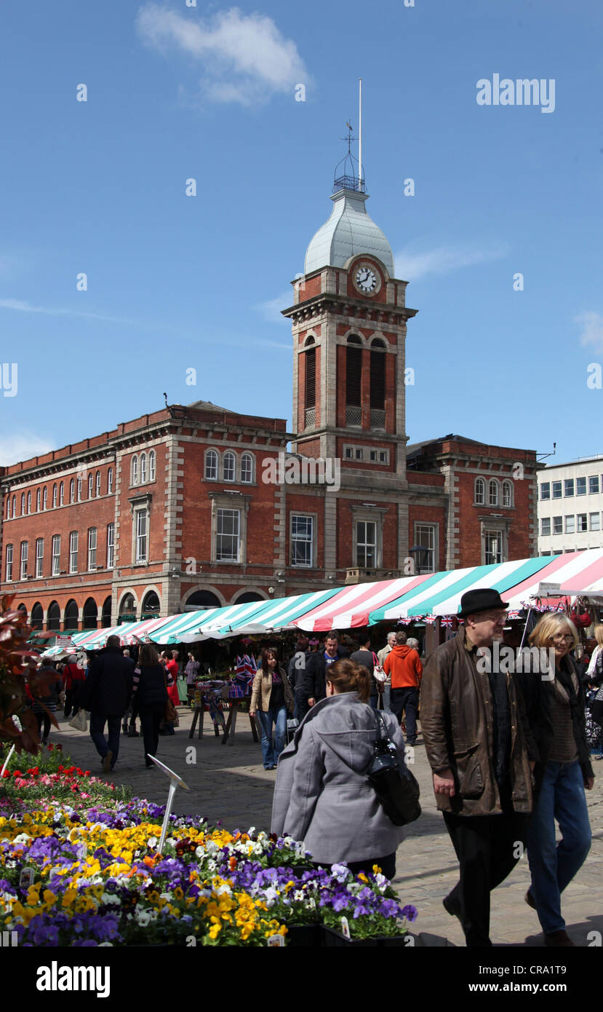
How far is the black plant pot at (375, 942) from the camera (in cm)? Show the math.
Opposite edges: (323, 936), (406, 944)
Physical size ≈ 34.6 cm
Size in pixels = √((406 − 323)² + (944 − 936)²) = 83 px
Focal length ≈ 1000 px
Distance = focal length × physical size / size in pixels = 1000 × 34.6 / 83 = 416.9 cm
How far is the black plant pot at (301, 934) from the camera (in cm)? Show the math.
Opposite edges: (285, 936), (321, 936)
Physical size ≈ 15.8 cm
Size in pixels = 321 − 285 = 36 px
Distance = focal length × physical size / size in pixels = 1000 × 15.8 / 36 = 438.9 cm
